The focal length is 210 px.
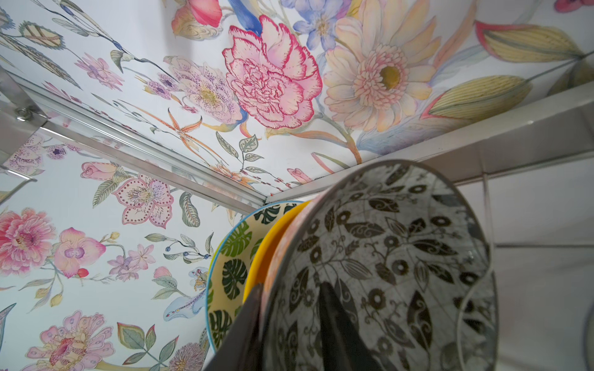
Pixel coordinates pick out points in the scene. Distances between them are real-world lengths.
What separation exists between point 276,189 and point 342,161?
28.2cm

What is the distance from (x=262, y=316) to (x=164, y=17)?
11.55 inches

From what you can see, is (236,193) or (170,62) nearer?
(170,62)

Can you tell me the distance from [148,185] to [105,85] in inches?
10.51

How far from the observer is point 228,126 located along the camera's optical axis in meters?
0.39

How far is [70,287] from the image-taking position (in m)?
0.48

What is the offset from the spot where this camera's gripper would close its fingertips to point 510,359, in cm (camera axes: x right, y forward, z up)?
(11.4, 1.1, -3.7)

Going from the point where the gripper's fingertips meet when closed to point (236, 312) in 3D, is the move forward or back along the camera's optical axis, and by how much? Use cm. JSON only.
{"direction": "forward", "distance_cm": 4.9}

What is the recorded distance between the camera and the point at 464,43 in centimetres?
15.5

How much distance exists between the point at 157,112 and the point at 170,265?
1.278 feet

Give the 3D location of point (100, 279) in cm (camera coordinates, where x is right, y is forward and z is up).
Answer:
(-46.3, 50.9, -23.8)

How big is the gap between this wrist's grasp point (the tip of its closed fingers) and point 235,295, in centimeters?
7.3

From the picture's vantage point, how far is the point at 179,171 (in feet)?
2.00

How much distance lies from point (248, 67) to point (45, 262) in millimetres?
634

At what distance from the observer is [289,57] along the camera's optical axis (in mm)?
219

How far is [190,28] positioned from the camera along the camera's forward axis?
0.759 feet

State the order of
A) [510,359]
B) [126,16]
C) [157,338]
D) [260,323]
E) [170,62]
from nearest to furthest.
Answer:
[260,323], [510,359], [126,16], [170,62], [157,338]

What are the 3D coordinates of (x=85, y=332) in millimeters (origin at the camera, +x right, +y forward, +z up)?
(-473, 482, -342)

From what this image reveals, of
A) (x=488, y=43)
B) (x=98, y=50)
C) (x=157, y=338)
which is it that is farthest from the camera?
(x=157, y=338)

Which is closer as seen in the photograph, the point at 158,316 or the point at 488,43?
the point at 488,43

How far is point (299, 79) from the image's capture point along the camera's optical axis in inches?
9.39

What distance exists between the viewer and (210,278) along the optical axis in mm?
140

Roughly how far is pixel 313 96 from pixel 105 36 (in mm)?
300

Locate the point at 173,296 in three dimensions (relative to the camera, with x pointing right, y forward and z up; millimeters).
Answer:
(-315, 566, -309)

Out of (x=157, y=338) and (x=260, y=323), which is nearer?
(x=260, y=323)

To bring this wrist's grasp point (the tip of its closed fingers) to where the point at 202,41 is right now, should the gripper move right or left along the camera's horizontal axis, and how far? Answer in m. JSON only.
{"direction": "left", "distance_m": 0.099}

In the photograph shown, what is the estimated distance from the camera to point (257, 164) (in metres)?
0.49
